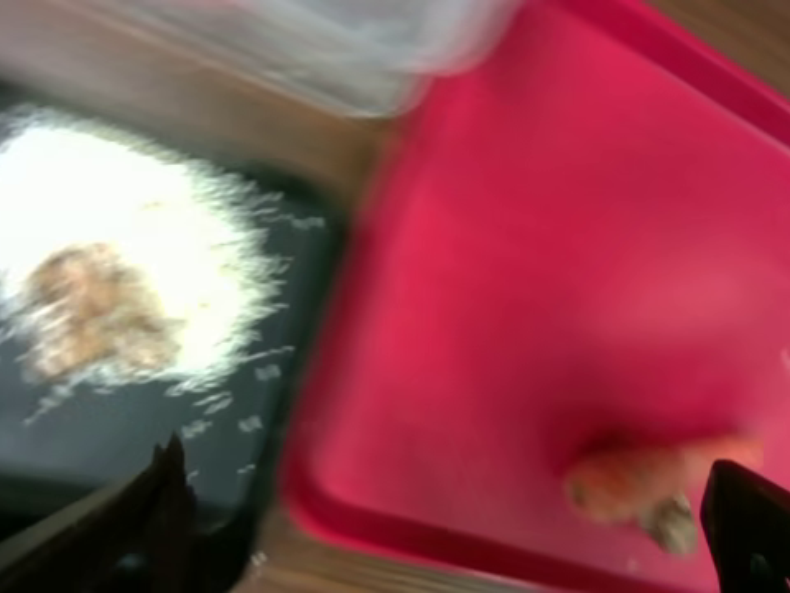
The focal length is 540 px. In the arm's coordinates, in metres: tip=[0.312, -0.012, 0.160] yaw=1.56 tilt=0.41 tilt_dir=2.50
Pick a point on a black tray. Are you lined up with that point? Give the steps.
Black tray: pixel (7, 470)
Spot straight below the gripper: (358, 323)
Gap right in the image ≈ -0.150 m
Gap up in the image ≈ -0.059 m
Image right, in the arm's axes = (cos(yaw), sin(yaw)) = (cos(1.56), sin(1.56)) = (0.011, 1.000)
Image up, in the arm's axes = (-sin(yaw), cos(yaw)) = (-1.000, 0.011)
Move = gap right × image right + gap up × image up = -0.150 × (0.011, 1.000) + (-0.059) × (-1.000, 0.011) = (0.057, -0.151) m
Goal = tip + move = (0.312, -0.012) + (0.057, -0.151) = (0.369, -0.163) m
Length of the move = √(0.057² + (-0.151)²) = 0.161 m
Lined up (within 0.02 m)? 0.161 ≥ 0.02, so no
